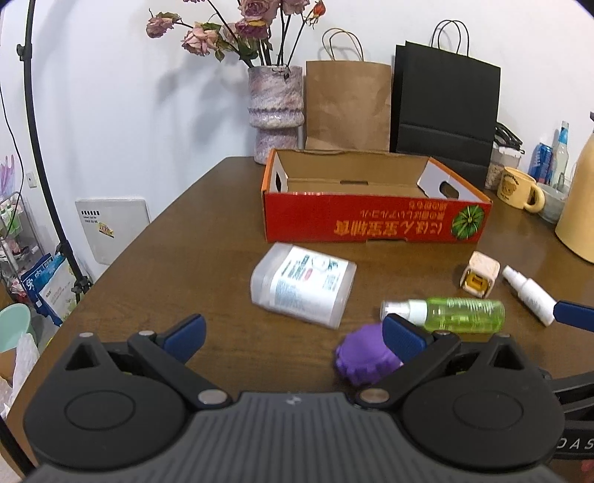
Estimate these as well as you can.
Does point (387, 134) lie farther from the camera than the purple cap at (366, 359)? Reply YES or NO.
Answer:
YES
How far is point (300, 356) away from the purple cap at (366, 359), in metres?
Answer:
roughly 0.060 metres
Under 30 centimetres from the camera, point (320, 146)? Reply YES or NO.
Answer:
NO
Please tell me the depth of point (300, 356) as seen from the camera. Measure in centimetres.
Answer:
Looks like 21.7 centimetres.
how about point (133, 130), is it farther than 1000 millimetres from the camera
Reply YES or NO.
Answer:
NO
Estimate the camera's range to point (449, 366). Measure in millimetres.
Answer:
I'd estimate 80 millimetres.
